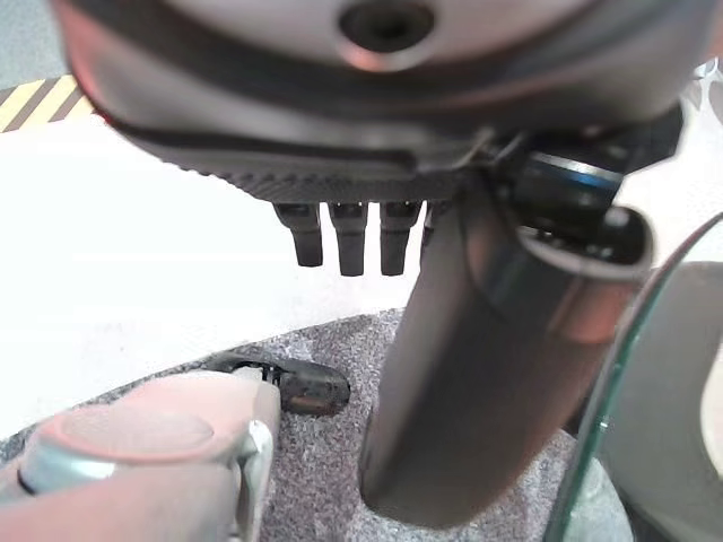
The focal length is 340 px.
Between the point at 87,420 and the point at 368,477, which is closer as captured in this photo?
the point at 368,477

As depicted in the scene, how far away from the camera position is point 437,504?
7.9cm

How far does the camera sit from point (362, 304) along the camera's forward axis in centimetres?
53.5

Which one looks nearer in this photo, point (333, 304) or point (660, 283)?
point (660, 283)

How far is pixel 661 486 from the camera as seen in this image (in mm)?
171

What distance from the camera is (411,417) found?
0.07 metres

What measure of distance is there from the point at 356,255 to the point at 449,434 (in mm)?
122

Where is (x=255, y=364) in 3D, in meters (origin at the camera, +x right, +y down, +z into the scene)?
(-0.161, 0.100, 0.440)

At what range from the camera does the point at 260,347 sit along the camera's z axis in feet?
1.59

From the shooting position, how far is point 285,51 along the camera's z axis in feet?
0.14

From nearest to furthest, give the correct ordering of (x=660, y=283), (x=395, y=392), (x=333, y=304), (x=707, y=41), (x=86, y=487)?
(x=707, y=41) → (x=395, y=392) → (x=86, y=487) → (x=660, y=283) → (x=333, y=304)

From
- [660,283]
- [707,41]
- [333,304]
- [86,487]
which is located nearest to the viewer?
[707,41]

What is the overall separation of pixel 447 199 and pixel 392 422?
0.156ft

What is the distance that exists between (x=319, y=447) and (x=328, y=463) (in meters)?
0.02

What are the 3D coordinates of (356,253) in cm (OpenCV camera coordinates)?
(-1.2, -1.7, 17.4)

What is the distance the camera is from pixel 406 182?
0.219ft

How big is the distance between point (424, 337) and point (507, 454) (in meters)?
0.03

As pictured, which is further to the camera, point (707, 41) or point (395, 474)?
point (395, 474)

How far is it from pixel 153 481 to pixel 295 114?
168 millimetres

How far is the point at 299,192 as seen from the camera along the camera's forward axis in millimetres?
79

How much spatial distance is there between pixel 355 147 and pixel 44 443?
193mm

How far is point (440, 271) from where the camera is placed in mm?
61

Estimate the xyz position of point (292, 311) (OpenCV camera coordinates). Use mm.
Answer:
(-132, 36, 510)
